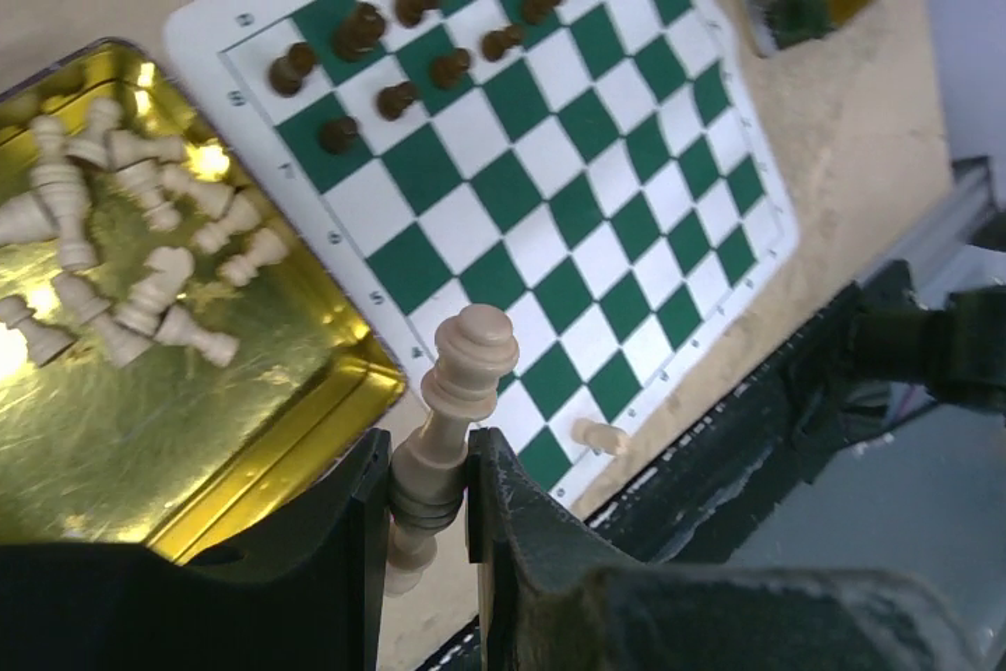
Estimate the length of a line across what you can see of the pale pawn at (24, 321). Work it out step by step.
Actual size ≈ 2.8 cm
Opposite edges: (1, 299), (58, 355)
Apparent size = √((58 - 1)² + (355 - 299)²) = 80 px
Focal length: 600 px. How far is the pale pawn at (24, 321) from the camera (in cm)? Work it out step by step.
Distance from the camera = focal length · actual size / apparent size = 600 · 2.8 / 80 = 21.0 cm
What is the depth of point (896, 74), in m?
0.539
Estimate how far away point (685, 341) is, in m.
0.425
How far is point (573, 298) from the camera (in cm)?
37.1
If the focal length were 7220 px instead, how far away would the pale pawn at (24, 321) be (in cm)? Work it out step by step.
Distance from the camera = focal length · actual size / apparent size = 7220 · 2.8 / 80 = 252.7 cm
